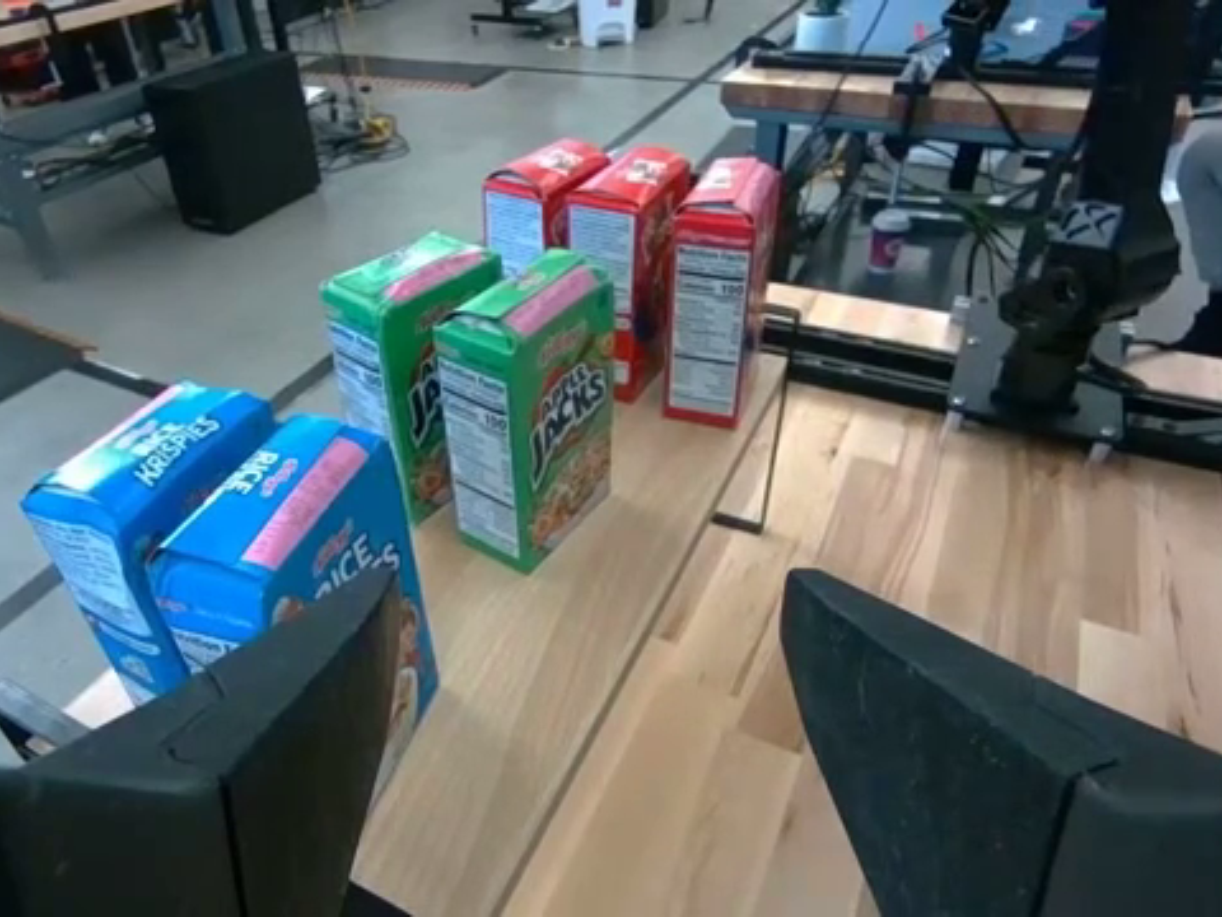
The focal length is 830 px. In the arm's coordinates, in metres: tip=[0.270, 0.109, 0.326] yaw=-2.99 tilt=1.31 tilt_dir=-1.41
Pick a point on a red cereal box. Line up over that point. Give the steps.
Red cereal box: pixel (729, 212)
Spot straight below the gripper: below the picture
Offset right in the picture ≈ 0.082 m
Offset up in the picture ≈ 0.307 m
Picture right, in the arm's axes = (cos(yaw), sin(yaw)) = (cos(-2.99), sin(-2.99)) = (-0.989, -0.151)
Picture up, in the arm's axes = (-sin(yaw), cos(yaw)) = (0.151, -0.989)
Move = offset right × picture right + offset up × picture up = 0.082 × (-0.989, -0.151) + 0.307 × (0.151, -0.989) = (-0.035, -0.316) m
New position = tip + move = (0.270, 0.109) + (-0.035, -0.316) = (0.235, -0.207) m
Length of the move = √((-0.035)² + (-0.316)²) = 0.318 m
Lined up already (within 0.02 m)? 0.318 ≥ 0.02, so no
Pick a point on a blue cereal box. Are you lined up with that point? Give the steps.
Blue cereal box: pixel (105, 508)
Spot straight below the gripper: below the picture
Offset right in the picture ≈ -0.136 m
Offset up in the picture ≈ 0.109 m
Picture right, in the arm's axes = (cos(yaw), sin(yaw)) = (cos(-2.99), sin(-2.99)) = (-0.989, -0.151)
Picture up, in the arm's axes = (-sin(yaw), cos(yaw)) = (0.151, -0.989)
Move = offset right × picture right + offset up × picture up = -0.136 × (-0.989, -0.151) + 0.109 × (0.151, -0.989) = (0.151, -0.087) m
New position = tip + move = (0.270, 0.109) + (0.151, -0.087) = (0.421, 0.022) m
Length of the move = √(0.151² + (-0.087)²) = 0.174 m
Lined up (within 0.02 m)? 0.174 ≥ 0.02, so no
